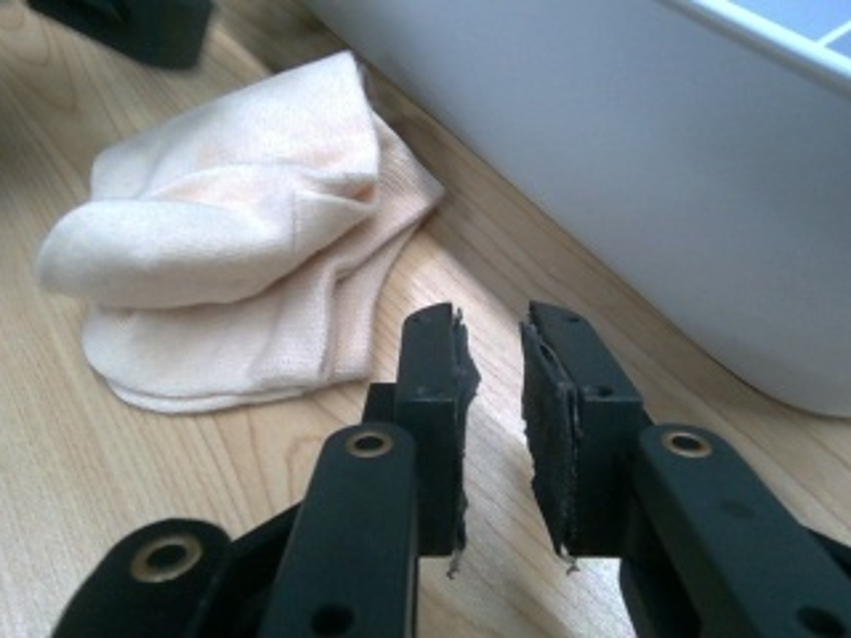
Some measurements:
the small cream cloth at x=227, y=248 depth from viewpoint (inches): 5
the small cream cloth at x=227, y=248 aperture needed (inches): 4
